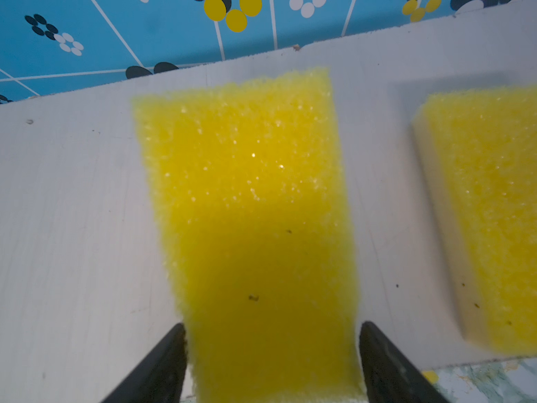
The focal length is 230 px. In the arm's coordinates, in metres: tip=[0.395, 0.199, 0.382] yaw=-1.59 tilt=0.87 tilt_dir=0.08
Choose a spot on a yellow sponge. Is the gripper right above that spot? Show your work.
Yellow sponge: pixel (502, 140)
Spot straight below the gripper: (275, 328)
Offset right in the image ~ 0.114 m
Offset up in the image ~ 0.079 m
Image right, in the arm's axes = (cos(yaw), sin(yaw)) = (cos(-1.59), sin(-1.59)) = (-0.019, -1.000)
Image up, in the arm's axes = (-sin(yaw), cos(yaw)) = (1.000, -0.019)
Move = offset right * image right + offset up * image up = 0.114 * (-0.019, -1.000) + 0.079 * (1.000, -0.019) = (0.077, -0.116) m
Goal = tip + move = (0.395, 0.199) + (0.077, -0.116) = (0.472, 0.083) m
Distance to move = sqrt(0.077**2 + (-0.116)**2) = 0.139 m
Lined up (within 0.02 m)? 0.139 >= 0.02, so no
